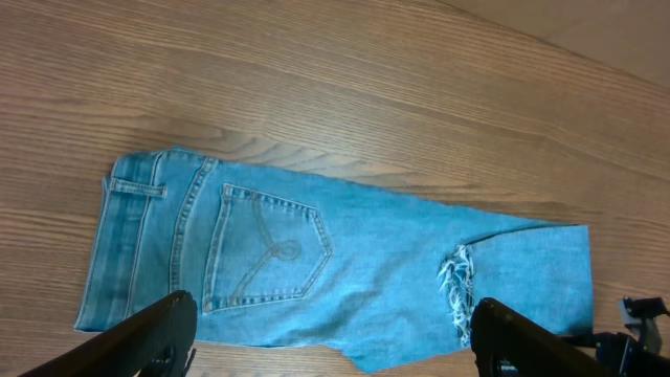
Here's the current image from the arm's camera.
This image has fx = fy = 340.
1. Which of the gripper's sides, left or right, faces away from the back pocket from the wrist camera's view?
right
2. From the camera's view, which side of the gripper, left or right, is opposite the side the back pocket is on?
right
